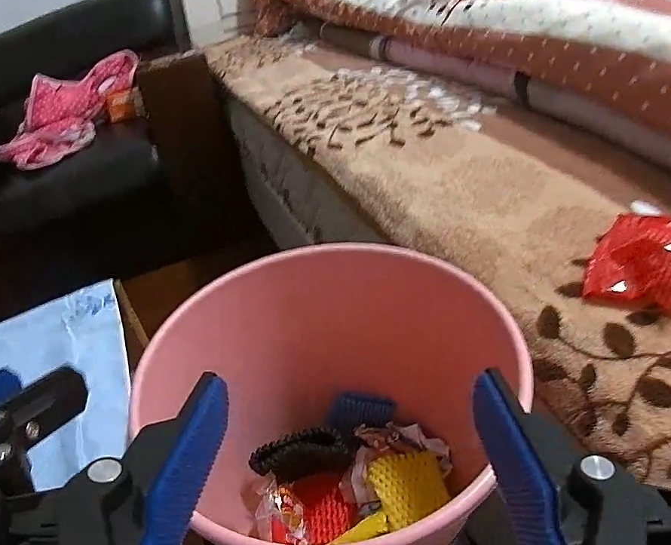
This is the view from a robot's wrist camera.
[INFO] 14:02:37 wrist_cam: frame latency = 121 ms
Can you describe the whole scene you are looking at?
I'm looking down into a pink bin holding a few crumpled wrappers and colourful pieces of textured material, with my gripper's two fingers on either side. To the right is a bed-like surface covered in a brown and beige leaf-patterned blanket with a red wrapper on it. At the upper left, a pink polka-dot cloth lies on a dark seat.

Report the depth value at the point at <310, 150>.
Around 585 millimeters.

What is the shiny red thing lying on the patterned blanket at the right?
It looks like a crumpled red plastic wrapper.

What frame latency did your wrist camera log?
The logged frame latency was 121 ms.

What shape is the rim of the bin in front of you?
Round

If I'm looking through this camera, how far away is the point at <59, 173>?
1026 millimeters or so.

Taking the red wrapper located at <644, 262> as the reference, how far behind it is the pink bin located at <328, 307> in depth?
It's 97 millimeters deeper.

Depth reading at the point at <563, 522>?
Maybe 68 millimeters.

